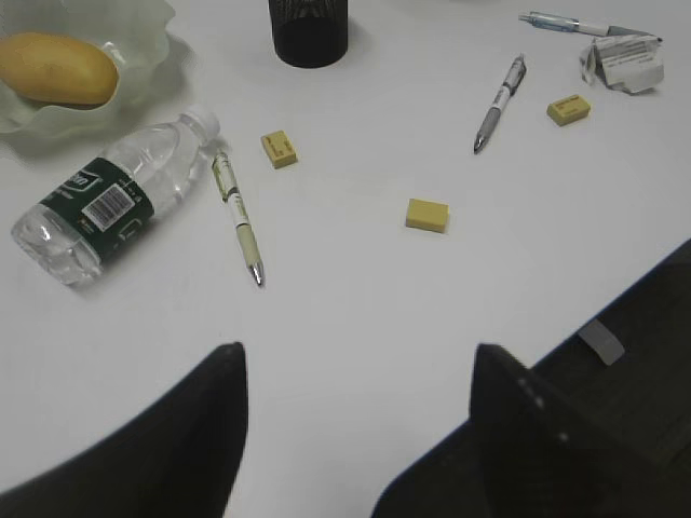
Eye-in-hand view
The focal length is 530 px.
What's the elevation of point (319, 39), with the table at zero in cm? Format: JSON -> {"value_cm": 3}
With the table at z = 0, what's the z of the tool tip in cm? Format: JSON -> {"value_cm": 22}
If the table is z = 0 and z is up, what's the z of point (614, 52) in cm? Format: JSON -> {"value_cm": 3}
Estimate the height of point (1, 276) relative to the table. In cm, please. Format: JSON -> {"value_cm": 0}
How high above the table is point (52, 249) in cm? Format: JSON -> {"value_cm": 4}
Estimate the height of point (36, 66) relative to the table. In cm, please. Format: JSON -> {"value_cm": 5}
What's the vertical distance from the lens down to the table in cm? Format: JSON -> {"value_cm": 34}
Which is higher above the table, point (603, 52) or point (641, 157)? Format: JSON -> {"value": "point (603, 52)"}
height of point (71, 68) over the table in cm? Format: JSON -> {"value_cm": 4}
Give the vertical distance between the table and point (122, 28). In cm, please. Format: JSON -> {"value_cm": 2}
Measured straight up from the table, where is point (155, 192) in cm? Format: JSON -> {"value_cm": 3}
